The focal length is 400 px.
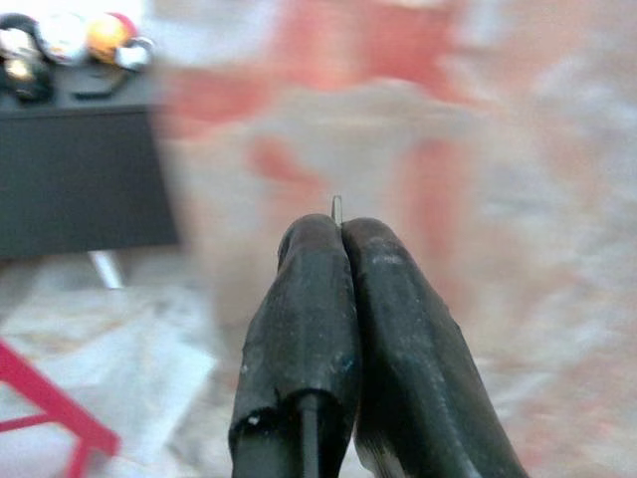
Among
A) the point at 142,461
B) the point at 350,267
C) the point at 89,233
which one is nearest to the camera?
the point at 350,267

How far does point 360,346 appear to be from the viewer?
0.060 meters

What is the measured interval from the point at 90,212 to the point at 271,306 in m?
0.937

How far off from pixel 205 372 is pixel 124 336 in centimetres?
24.7

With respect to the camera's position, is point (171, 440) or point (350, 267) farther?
point (171, 440)

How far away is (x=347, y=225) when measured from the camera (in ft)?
0.254

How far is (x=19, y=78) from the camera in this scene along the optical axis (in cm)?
78.3

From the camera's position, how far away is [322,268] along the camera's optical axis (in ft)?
0.202

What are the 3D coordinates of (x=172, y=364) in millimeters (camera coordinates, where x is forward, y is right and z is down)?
(943, -335, 317)

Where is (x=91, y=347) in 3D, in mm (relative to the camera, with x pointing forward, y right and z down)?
(977, -546, 285)

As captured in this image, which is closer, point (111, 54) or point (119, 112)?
point (119, 112)

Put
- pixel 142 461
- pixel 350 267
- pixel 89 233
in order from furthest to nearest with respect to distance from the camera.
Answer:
pixel 89 233 > pixel 142 461 > pixel 350 267

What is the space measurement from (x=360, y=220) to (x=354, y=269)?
0.011m

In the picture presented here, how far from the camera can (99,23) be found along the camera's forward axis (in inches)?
36.29

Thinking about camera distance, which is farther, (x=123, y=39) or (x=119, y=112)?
(x=123, y=39)

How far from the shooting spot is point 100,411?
0.849 meters

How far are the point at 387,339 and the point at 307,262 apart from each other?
17 millimetres

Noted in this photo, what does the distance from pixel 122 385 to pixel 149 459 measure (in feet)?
0.617

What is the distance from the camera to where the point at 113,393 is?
88.1cm

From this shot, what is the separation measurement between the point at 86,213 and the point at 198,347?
0.402 m

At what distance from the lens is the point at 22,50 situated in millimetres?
909

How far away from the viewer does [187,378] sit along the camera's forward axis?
913 mm

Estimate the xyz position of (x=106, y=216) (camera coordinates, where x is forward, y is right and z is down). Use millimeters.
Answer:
(869, -452, -30)
